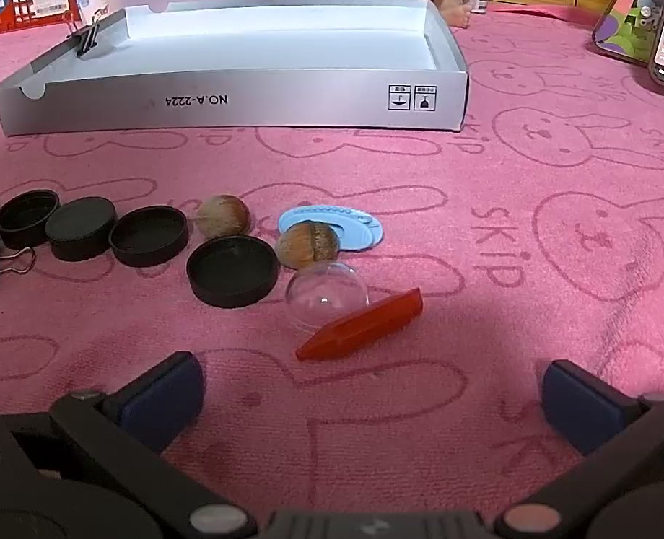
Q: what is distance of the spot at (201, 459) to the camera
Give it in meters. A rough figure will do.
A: 0.14 meters.
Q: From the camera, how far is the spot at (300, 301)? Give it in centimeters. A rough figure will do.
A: 19 centimeters.
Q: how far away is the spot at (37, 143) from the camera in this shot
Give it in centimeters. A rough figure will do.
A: 30 centimeters.
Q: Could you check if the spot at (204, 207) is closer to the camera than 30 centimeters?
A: Yes.
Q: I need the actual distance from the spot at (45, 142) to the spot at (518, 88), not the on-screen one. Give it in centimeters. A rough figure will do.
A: 33 centimeters.
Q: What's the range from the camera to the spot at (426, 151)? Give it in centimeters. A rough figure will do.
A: 28 centimeters.
